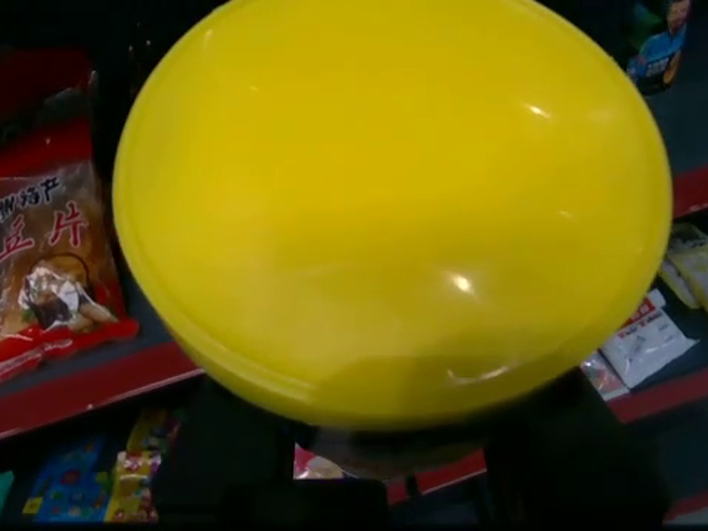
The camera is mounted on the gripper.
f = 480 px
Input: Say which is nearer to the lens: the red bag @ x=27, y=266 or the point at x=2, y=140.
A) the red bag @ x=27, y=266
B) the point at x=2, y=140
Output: A
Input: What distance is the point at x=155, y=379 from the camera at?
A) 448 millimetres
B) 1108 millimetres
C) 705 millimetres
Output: A
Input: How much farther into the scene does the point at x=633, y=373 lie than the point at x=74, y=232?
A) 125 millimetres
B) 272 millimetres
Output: B
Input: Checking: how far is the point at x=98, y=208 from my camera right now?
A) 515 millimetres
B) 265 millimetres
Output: A
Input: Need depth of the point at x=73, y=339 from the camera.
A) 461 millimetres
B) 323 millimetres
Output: A
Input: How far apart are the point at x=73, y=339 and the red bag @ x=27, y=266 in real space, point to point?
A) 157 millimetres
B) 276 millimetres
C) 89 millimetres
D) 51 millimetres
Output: C
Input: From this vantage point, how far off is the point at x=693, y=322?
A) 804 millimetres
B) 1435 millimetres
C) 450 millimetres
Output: A
